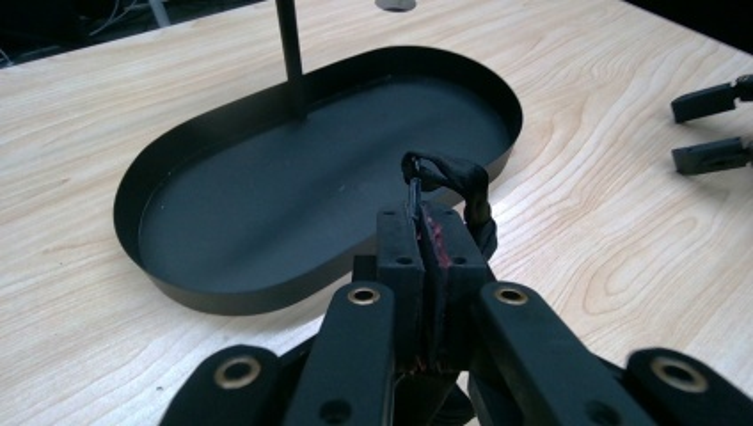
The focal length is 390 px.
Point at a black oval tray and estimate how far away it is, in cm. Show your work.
Position in the image: (254, 190)
Edges: (137, 263), (501, 81)
Span in pixels = √((501 − 137)² + (263 − 81)²) = 407 px
Real span ≈ 29.8 cm
Depth = focal length × real span ÷ span in pixels = 390 × 29.8 ÷ 407 = 28.6 cm
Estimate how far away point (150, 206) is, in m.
0.259
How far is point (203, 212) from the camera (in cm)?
25.9
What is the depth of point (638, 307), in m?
0.231
